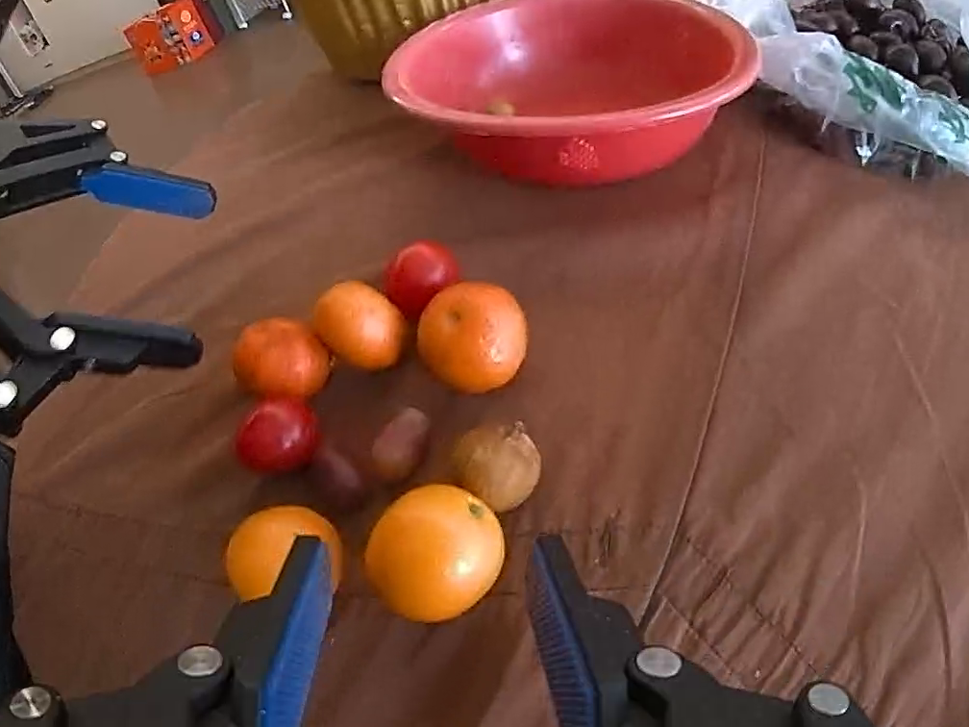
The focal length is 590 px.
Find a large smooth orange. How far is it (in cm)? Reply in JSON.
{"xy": [436, 548], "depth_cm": 14.7}
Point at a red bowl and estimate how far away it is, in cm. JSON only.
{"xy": [576, 84], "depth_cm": 31.7}
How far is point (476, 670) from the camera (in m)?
0.155
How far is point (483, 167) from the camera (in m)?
0.293
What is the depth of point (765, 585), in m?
0.145
